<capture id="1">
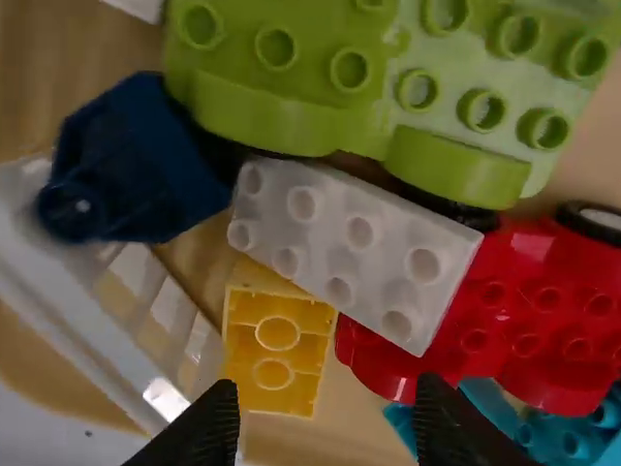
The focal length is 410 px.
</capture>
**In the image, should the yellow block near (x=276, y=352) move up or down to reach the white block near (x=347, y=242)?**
up

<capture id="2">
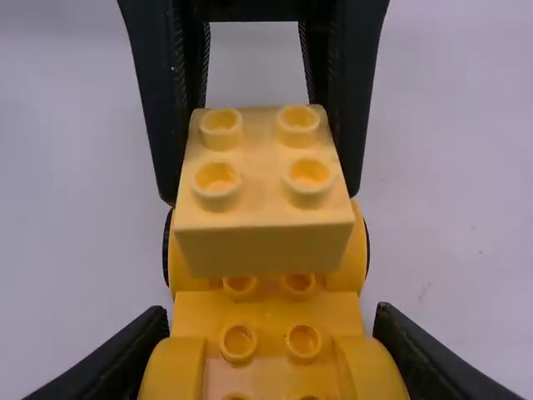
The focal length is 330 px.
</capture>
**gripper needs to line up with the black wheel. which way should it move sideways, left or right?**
left

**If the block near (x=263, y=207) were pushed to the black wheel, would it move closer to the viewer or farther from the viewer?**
farther

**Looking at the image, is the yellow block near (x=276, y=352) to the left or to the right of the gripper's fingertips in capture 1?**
left

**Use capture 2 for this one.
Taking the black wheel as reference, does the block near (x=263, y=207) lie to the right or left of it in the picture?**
right

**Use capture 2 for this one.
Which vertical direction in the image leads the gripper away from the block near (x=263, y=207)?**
down

